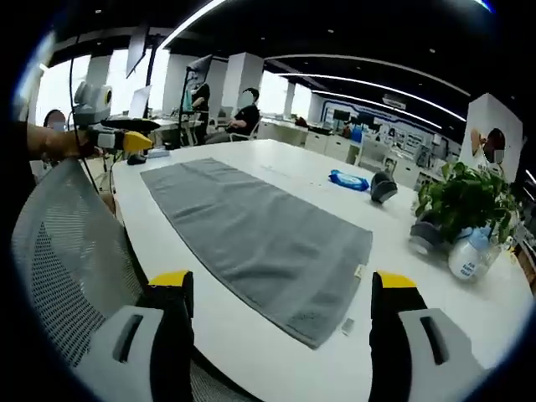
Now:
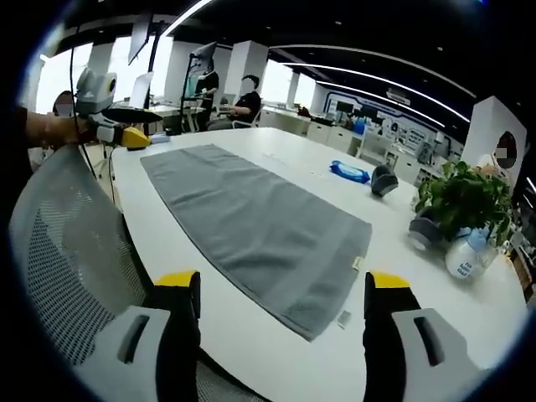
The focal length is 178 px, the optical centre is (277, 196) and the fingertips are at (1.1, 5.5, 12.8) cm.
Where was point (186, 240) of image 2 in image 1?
[188, 253]
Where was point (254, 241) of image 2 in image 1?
[256, 253]
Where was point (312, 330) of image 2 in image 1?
[315, 338]
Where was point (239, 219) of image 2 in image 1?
[241, 231]
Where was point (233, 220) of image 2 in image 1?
[234, 233]
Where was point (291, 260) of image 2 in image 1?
[294, 270]
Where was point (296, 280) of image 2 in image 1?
[298, 290]
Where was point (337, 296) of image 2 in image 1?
[339, 305]
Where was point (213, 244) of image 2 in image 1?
[214, 257]
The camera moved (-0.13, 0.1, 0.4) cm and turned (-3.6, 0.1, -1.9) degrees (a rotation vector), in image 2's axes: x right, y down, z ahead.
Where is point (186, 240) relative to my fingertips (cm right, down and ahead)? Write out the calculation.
In image 1: (188, 253)
Lens distortion: too large to triangulate
Depth ≈ 27.1 cm
Right of the camera ≈ -15.7 cm
Down from the camera ≈ 7.7 cm
Offset = (right, down, depth) − fingertips = (-15.7, 7.7, 27.1) − (1.1, 5.5, 12.8) = (-16.8, 2.2, 14.3) cm
Would the fingertips close on that exact spot? no
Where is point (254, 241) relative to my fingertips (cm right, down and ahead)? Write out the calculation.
In image 1: (256, 253)
Lens distortion: small
Corrected for the turn = (256, 253) rotated by (3.6, -0.1, 1.9) degrees = (254, 240)
Parallax in y = 240 − 241 = -1 px, too small to triangulate
Depth ≈ 30.5 cm
Right of the camera ≈ -4.1 cm
Down from the camera ≈ 8.0 cm
Offset = (right, down, depth) − fingertips = (-4.1, 8.0, 30.5) − (1.1, 5.5, 12.8) = (-5.2, 2.5, 17.7) cm
Would the fingertips close on that exact spot? no
